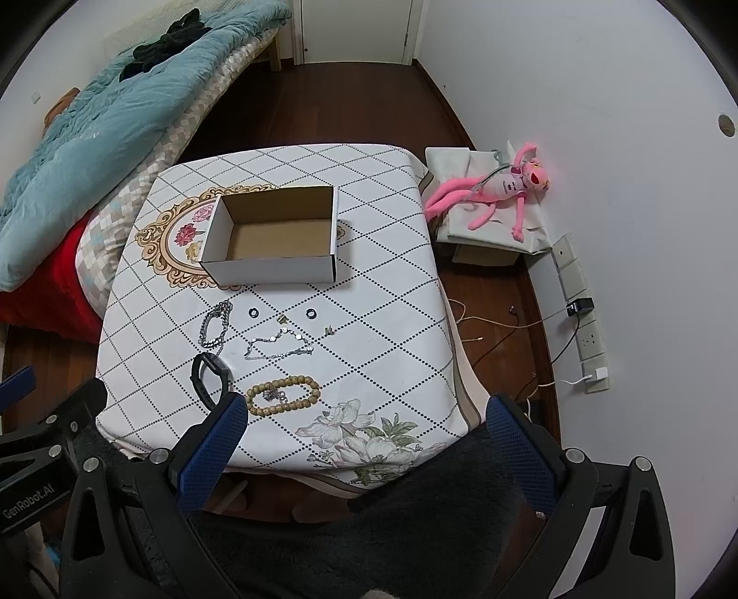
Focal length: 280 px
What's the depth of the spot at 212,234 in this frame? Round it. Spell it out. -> thirty-five centimetres
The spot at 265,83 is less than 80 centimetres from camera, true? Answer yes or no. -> no
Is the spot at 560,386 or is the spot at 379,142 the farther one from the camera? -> the spot at 379,142
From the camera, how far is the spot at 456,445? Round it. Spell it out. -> thirty-three centimetres
